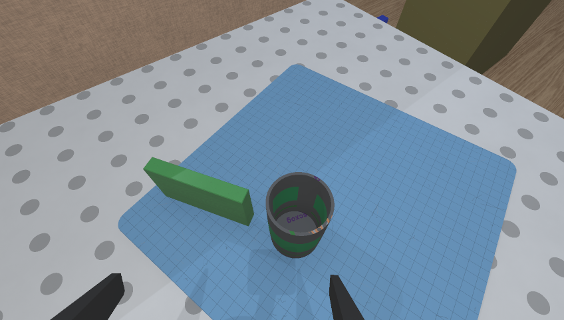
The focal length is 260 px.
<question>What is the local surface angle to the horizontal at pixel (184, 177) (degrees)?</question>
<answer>0 degrees.</answer>
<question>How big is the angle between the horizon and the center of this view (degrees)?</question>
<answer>57 degrees.</answer>
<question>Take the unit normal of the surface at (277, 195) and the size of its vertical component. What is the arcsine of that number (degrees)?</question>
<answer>1 degree.</answer>
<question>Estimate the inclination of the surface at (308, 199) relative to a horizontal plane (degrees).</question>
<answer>89 degrees.</answer>
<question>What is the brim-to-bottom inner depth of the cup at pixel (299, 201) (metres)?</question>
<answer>0.089 m.</answer>
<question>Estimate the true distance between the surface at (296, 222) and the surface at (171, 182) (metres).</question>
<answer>0.154 m.</answer>
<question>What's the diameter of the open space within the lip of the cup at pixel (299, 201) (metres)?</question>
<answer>0.058 m.</answer>
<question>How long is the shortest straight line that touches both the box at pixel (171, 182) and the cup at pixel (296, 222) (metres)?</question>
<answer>0.025 m.</answer>
